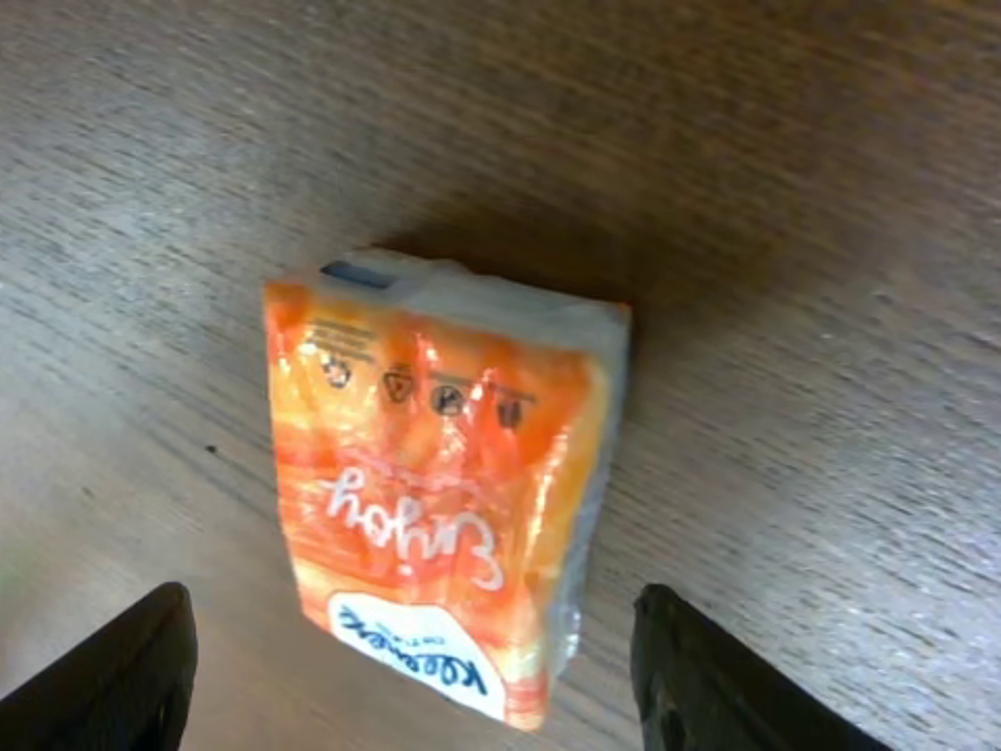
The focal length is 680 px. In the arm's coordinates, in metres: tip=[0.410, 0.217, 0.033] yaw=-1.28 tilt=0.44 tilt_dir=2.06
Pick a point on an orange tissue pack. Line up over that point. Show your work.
Orange tissue pack: pixel (443, 491)
Going straight down, the gripper lands at: (428, 579)
Offset right in the image ≈ 0.001 m
Offset up in the image ≈ 0.016 m
Image right, in the arm's axes = (cos(yaw), sin(yaw)) = (cos(-1.28), sin(-1.28)) = (0.287, -0.958)
Image up, in the arm's axes = (-sin(yaw), cos(yaw)) = (0.958, 0.287)
Move = offset right × image right + offset up × image up = 0.001 × (0.287, -0.958) + 0.016 × (0.958, 0.287) = (0.016, 0.004) m
Target = tip + move = (0.410, 0.217) + (0.016, 0.004) = (0.426, 0.221) m
Length of the move = √(0.016² + 0.004²) = 0.016 m
Lined up before moving (within 0.02 m)? 0.016 < 0.02, so yes
